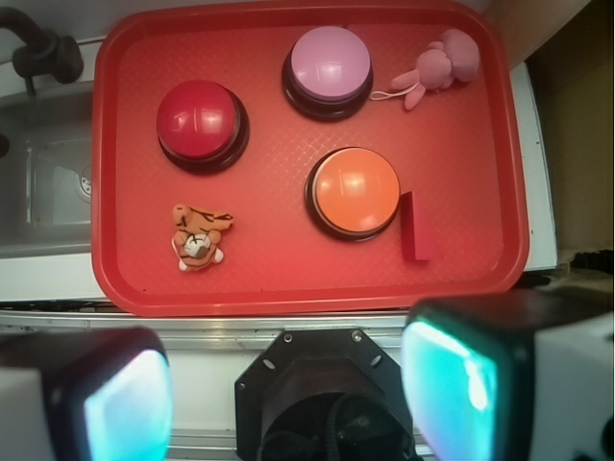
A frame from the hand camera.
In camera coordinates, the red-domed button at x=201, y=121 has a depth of 10 inches.
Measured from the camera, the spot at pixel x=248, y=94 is 12 inches away.
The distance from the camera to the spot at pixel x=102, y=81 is 12 inches.
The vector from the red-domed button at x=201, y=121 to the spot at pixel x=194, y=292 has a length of 6 inches.
